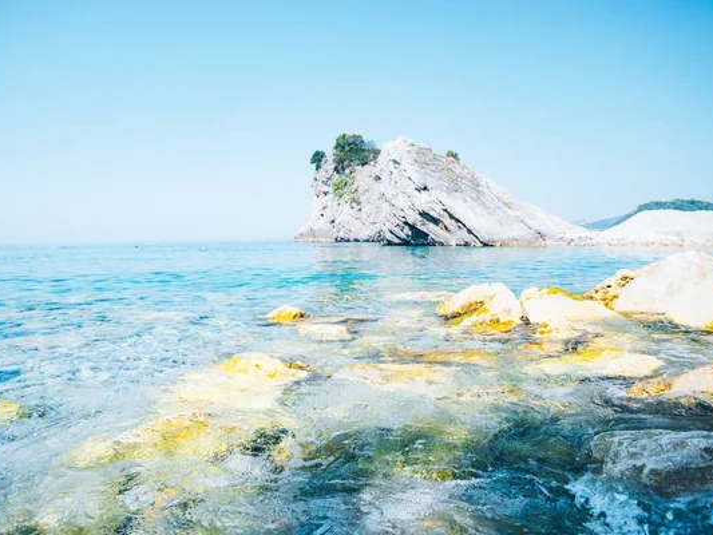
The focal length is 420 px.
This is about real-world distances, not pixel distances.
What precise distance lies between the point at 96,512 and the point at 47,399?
145 inches

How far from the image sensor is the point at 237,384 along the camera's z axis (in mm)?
6541

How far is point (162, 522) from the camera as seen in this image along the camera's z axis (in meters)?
3.38

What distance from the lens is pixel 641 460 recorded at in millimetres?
4092

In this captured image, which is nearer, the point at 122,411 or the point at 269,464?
the point at 269,464

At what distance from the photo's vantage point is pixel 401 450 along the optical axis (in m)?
4.54

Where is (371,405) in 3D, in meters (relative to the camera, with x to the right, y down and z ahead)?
(0.19, 1.87, 5.72)

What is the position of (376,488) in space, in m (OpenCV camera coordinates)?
(0.18, 2.02, 3.85)

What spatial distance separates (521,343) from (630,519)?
5.63 metres

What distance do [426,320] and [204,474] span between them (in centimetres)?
810

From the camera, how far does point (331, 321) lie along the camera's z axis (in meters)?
11.6

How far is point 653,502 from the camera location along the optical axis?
3.53 meters

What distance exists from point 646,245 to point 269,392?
209 ft

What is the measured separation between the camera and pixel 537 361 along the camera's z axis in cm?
750

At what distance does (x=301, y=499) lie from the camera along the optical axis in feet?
12.1

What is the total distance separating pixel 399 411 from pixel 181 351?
5515 millimetres

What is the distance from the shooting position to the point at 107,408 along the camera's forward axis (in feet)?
19.1

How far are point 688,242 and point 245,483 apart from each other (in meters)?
66.5

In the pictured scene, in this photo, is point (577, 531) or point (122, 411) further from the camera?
point (122, 411)

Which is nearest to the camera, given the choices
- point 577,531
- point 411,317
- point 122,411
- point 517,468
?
point 577,531

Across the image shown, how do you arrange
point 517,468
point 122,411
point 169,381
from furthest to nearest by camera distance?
point 169,381 → point 122,411 → point 517,468

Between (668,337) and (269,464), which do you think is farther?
(668,337)

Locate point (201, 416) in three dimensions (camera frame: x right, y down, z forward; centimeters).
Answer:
(-197, 189, 528)
